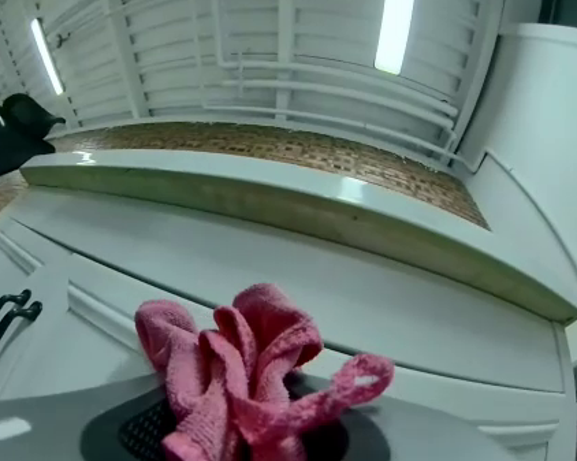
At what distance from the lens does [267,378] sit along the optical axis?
0.235ft

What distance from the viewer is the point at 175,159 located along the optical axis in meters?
0.191

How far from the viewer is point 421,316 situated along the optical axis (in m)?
0.150

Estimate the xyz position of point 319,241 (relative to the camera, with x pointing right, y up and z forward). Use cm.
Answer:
(2.7, -0.9, 18.8)

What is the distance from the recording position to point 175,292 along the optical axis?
0.433 ft

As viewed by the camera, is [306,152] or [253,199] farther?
[306,152]

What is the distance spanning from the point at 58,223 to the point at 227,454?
311mm

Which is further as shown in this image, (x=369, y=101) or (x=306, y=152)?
(x=369, y=101)

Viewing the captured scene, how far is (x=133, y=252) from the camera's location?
0.151 metres

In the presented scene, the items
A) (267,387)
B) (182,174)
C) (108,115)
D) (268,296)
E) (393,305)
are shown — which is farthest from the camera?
(108,115)

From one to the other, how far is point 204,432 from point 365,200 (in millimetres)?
182

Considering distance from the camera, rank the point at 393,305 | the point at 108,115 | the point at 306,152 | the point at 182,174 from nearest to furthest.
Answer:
1. the point at 393,305
2. the point at 182,174
3. the point at 306,152
4. the point at 108,115

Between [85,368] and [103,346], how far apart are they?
2.2cm

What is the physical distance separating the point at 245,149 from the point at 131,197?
1.284 meters

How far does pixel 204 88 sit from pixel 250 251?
7.924 feet

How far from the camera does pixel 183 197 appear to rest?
7.51 inches

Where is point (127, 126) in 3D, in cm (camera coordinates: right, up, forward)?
(-177.0, 132.3, 187.1)

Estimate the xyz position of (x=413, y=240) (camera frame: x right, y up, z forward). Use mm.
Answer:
(106, -5, 171)

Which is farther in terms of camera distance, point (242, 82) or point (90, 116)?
point (90, 116)

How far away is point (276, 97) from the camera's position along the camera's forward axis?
1.845 metres

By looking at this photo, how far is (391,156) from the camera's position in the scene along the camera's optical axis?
1651 millimetres

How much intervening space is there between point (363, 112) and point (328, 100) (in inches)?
12.56

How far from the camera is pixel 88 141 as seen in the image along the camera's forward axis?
1625mm
